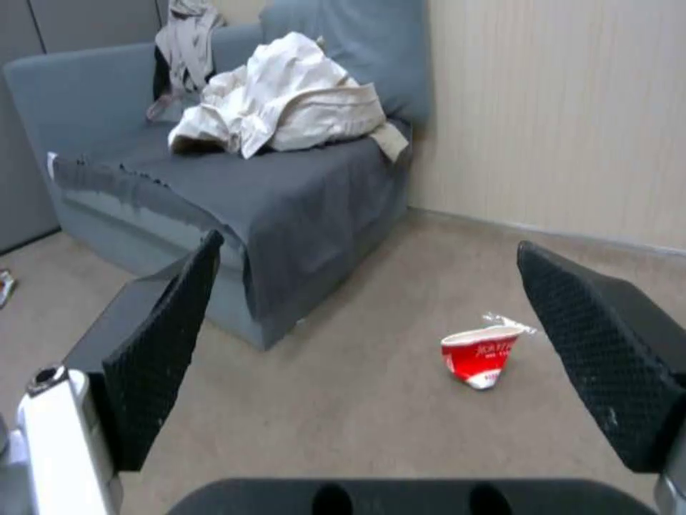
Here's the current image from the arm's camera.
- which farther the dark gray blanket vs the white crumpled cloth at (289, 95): the white crumpled cloth
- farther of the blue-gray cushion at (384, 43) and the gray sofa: the blue-gray cushion
